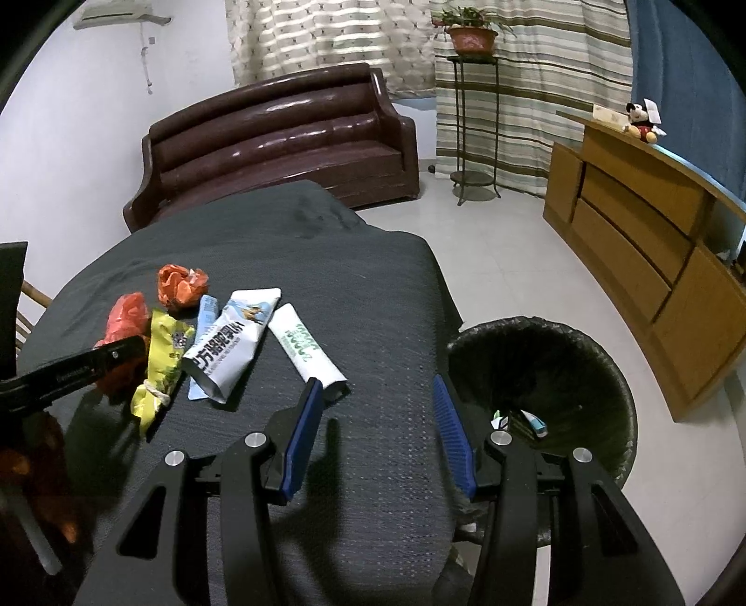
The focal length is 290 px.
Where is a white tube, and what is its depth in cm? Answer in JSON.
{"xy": [308, 345], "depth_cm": 16.0}
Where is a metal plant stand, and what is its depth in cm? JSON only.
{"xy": [473, 179], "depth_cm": 158.9}
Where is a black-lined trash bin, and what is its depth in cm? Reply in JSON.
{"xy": [550, 387], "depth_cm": 29.5}
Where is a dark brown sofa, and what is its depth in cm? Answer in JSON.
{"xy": [280, 140], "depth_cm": 159.9}
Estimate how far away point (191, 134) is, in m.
1.417
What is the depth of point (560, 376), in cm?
28.1
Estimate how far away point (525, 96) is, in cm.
121.6
